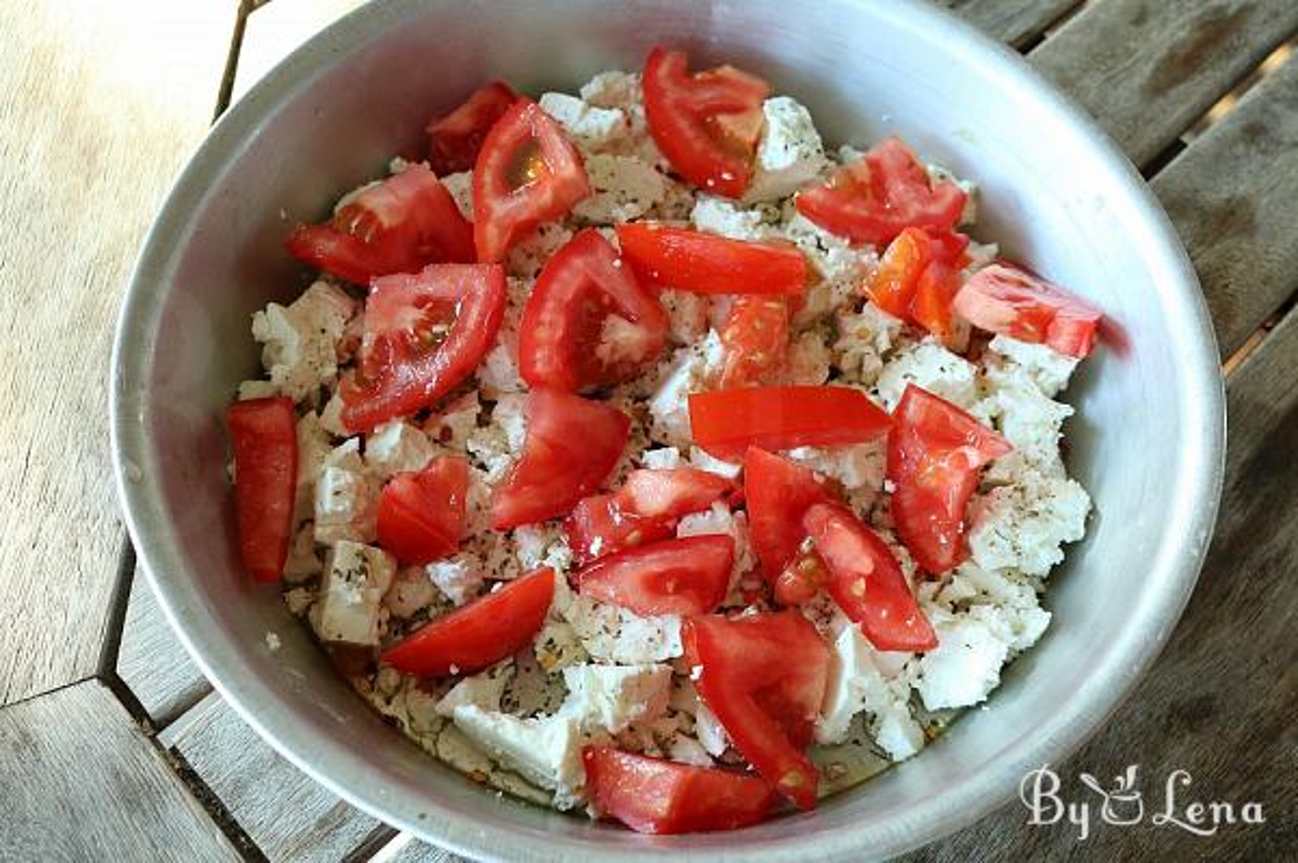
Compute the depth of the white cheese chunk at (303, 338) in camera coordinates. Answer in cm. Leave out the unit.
50.3
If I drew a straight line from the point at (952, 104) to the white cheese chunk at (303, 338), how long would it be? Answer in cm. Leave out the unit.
19.7
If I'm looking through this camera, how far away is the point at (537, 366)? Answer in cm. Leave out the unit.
49.4
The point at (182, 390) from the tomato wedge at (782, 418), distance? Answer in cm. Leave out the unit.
15.5
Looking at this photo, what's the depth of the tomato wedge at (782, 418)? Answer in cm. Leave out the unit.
48.6
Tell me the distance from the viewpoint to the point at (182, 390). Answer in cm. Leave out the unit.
47.2
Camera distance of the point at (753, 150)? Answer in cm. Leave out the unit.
54.3
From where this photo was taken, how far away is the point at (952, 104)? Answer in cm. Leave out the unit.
53.4
